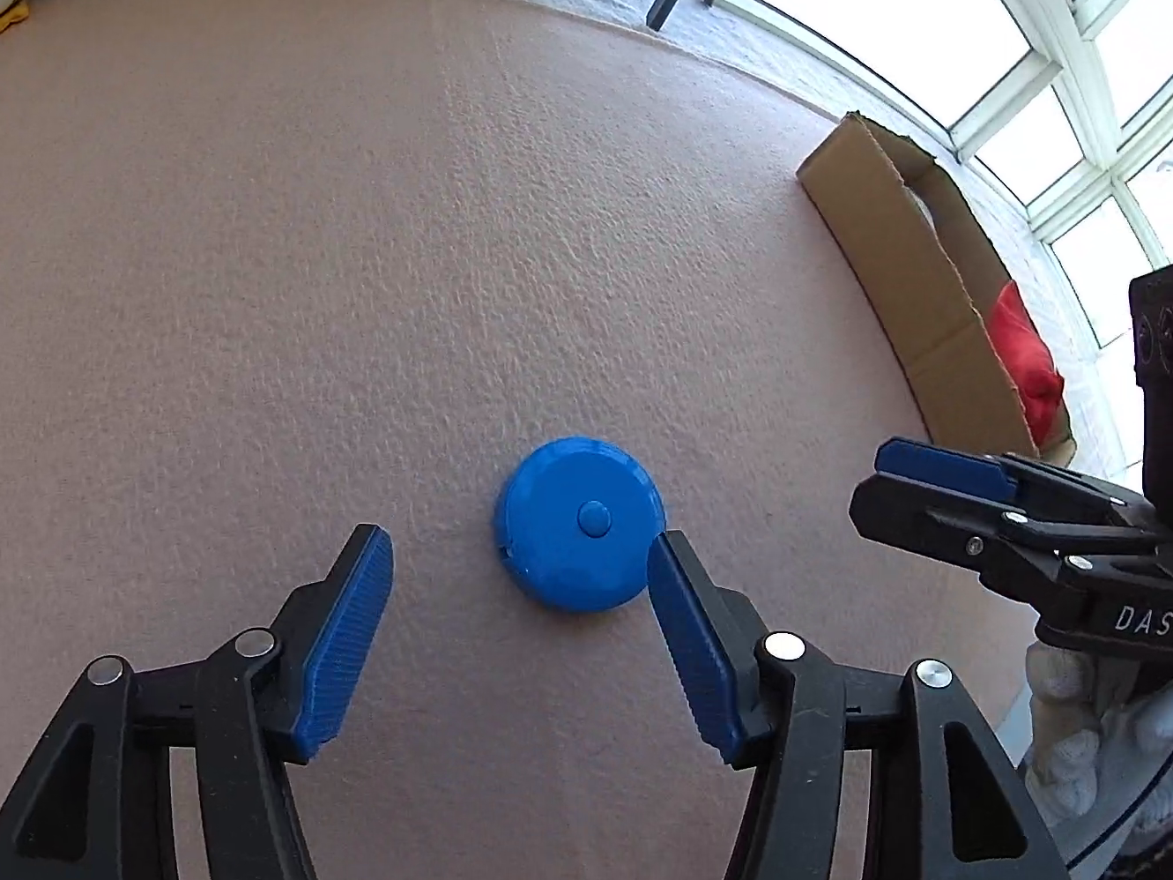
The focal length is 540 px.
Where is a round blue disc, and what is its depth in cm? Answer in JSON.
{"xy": [578, 518], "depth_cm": 14.3}
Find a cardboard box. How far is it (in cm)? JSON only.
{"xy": [931, 283], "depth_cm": 23.5}
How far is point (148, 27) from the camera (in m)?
0.184
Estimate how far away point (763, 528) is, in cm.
18.0
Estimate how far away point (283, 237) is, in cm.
16.2
